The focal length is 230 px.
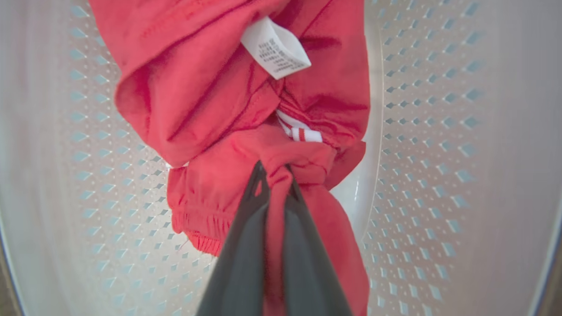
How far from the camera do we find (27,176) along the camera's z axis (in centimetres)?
12.1

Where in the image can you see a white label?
(275, 49)

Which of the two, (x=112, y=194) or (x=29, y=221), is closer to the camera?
(x=29, y=221)

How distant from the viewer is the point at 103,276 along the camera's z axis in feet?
0.516

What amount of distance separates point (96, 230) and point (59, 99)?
94mm

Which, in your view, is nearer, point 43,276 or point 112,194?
point 43,276

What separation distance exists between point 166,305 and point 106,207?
0.285 ft

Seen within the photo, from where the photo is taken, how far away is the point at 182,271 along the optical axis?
0.648 ft

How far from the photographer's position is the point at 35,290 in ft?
0.397

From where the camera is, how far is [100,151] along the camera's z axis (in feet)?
0.536

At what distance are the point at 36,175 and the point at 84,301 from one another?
8.6 centimetres

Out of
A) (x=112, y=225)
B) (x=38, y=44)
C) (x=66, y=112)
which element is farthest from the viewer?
(x=112, y=225)

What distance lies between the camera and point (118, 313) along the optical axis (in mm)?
149

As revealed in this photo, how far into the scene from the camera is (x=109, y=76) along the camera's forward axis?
0.530 ft

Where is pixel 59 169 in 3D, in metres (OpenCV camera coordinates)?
(-0.142, 0.008, 0.138)

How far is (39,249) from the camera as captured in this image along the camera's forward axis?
0.127 meters

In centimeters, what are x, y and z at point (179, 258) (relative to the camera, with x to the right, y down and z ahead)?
(-9.3, 9.2, 20.7)

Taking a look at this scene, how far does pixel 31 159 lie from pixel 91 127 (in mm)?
41

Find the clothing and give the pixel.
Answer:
(204, 83)
